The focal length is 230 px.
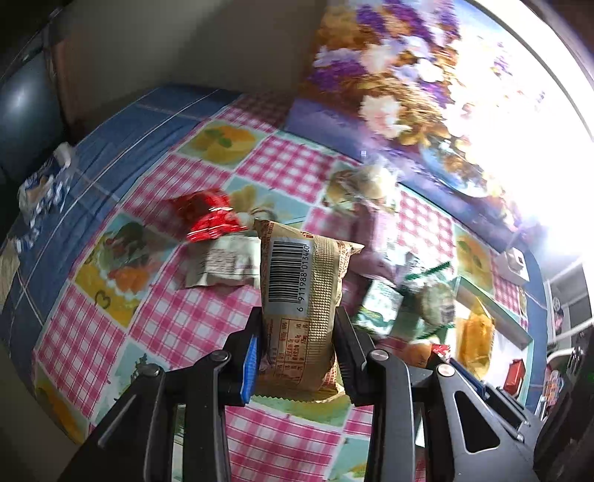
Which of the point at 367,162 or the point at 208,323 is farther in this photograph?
the point at 367,162

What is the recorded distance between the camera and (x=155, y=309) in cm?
20.1

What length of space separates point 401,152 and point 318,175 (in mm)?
154

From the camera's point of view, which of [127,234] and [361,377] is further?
[127,234]

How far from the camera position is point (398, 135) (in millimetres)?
310

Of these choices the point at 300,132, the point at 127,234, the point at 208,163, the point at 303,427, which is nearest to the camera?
the point at 303,427

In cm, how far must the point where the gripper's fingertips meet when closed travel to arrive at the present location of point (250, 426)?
14.1

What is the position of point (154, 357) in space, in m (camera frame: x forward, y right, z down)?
(0.179, -0.141, 0.103)

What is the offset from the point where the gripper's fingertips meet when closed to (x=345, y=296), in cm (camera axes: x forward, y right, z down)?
(11.9, 5.6, 1.2)

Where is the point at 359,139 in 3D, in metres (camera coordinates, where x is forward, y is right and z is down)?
(0.340, 0.108, -0.194)

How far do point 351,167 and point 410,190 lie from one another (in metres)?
0.117

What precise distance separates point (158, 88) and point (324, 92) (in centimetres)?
48.9

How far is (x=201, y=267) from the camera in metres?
0.223

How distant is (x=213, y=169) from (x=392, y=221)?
0.840ft

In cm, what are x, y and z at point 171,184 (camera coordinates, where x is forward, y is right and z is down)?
(27.5, -17.5, -9.9)

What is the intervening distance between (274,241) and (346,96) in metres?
0.327

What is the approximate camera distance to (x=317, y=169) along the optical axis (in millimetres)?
336

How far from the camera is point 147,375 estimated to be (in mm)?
61

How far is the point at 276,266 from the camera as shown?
102 millimetres

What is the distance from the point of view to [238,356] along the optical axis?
77 millimetres

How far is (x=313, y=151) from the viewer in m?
0.356

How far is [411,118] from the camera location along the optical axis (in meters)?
0.283

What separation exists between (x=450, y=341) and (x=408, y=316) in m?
0.083

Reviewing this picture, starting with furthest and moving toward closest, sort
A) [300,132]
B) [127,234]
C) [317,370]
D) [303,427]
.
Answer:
1. [300,132]
2. [127,234]
3. [303,427]
4. [317,370]

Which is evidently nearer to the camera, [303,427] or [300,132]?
[303,427]

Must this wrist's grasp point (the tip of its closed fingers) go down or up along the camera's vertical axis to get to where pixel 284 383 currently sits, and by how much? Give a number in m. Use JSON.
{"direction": "down", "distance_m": 0.025}

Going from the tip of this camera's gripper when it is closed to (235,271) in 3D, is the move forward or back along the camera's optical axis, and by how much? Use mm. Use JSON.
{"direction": "forward", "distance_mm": 90}
